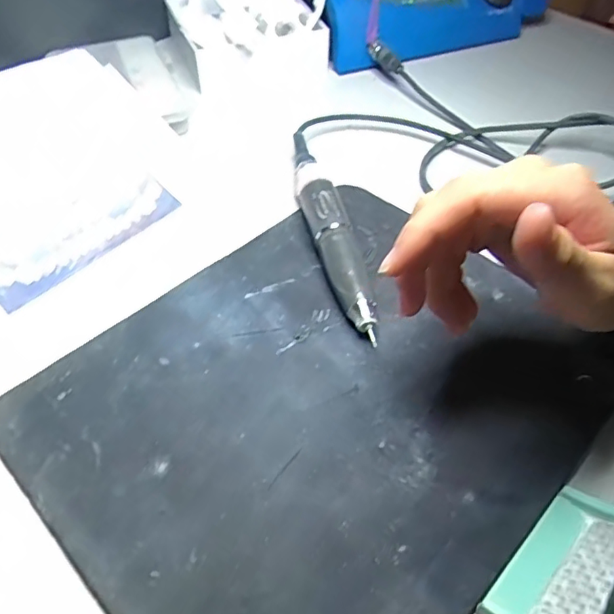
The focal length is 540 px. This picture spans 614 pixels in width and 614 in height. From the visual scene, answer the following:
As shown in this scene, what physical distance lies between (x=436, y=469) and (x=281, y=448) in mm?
80

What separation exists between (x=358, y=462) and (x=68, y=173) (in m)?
0.293

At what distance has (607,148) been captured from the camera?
48.6 cm

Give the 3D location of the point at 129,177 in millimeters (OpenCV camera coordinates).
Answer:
(-134, -98, 408)

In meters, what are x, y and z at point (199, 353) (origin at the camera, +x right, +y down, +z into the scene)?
(-0.063, 0.027, 0.321)

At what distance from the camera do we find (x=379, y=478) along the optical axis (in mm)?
272

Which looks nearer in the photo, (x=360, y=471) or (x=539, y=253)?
(x=539, y=253)

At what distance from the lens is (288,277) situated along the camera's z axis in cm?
36.2

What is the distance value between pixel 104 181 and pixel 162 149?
54mm

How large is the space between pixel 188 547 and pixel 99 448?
0.072 metres

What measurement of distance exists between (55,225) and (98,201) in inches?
1.38

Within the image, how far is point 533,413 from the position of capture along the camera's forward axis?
292 mm

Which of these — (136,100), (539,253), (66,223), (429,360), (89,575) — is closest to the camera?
(539,253)

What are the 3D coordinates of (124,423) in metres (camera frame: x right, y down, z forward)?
(-0.098, 0.062, 0.290)

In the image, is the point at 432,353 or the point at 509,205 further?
the point at 432,353

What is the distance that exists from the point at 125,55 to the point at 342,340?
0.379 m

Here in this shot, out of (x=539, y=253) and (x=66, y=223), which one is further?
(x=66, y=223)

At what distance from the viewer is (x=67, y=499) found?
26.1 centimetres

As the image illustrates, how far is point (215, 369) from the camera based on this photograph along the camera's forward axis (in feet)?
1.028

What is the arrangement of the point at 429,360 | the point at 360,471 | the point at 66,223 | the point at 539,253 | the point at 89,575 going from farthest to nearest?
the point at 66,223 → the point at 429,360 → the point at 360,471 → the point at 89,575 → the point at 539,253

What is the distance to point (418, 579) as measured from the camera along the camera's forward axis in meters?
0.242

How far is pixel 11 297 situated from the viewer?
1.137ft

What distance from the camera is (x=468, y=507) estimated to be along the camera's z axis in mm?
263
